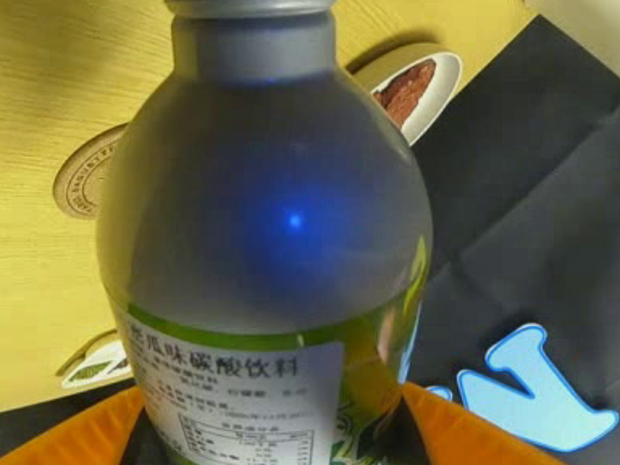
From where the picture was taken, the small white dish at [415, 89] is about 51.5 cm away.
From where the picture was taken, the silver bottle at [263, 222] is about 7.6 cm away.
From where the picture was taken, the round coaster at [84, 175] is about 32.2 cm away.
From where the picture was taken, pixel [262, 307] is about 7.9 cm away.
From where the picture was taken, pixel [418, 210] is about 9.2 cm away.
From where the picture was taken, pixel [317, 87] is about 8.1 cm away.
